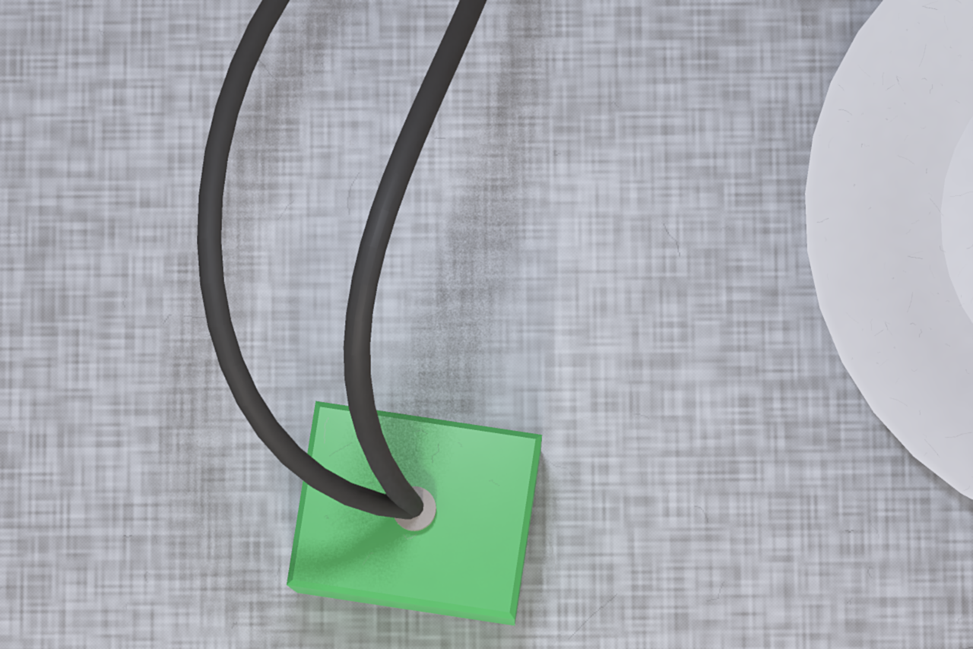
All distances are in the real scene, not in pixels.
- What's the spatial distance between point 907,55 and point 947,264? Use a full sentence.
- A string stretched from point 907,55 to point 947,264 would measure 76 millimeters.
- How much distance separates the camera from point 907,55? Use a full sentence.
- Looking through the camera, point 907,55 is about 1152 millimeters away.
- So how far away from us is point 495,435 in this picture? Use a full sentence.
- From the viewpoint of this photo, point 495,435 is 1095 millimeters away.
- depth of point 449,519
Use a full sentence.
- The z-distance from the camera to point 449,519 is 1091 millimeters.
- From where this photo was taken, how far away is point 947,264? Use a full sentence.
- Point 947,264 has a depth from the camera of 1155 millimeters.
